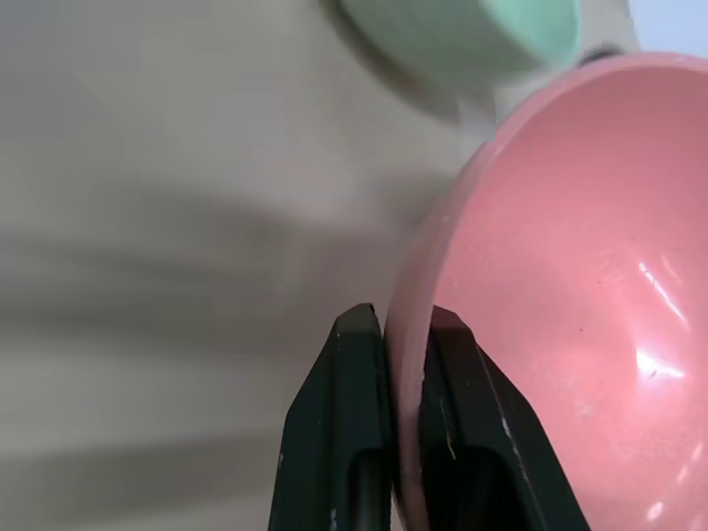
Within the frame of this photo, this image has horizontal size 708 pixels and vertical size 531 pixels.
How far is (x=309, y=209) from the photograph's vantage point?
0.573ft

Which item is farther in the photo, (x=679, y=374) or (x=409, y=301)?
(x=679, y=374)

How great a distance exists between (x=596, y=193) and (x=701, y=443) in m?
0.094

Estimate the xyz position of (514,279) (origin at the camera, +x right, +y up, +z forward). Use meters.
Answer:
(0.048, -0.004, 0.125)

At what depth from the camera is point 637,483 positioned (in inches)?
5.45

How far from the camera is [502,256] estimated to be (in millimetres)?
122

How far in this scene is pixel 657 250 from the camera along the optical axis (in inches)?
5.49

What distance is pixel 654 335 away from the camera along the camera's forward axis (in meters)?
0.145

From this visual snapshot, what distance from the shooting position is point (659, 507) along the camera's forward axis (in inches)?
5.44

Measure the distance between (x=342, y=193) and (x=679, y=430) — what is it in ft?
0.492

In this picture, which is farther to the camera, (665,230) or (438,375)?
(665,230)

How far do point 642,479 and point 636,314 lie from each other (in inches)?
2.10

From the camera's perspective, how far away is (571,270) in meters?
0.133

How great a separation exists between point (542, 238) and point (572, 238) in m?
0.012

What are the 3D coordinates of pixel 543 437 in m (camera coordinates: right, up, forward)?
(0.028, -0.025, 0.062)

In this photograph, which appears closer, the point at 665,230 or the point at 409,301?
the point at 409,301

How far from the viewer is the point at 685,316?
144 millimetres

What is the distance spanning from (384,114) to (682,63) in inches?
5.45

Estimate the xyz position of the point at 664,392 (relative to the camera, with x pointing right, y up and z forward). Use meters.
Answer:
(0.109, -0.044, 0.148)

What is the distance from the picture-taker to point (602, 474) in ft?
0.445
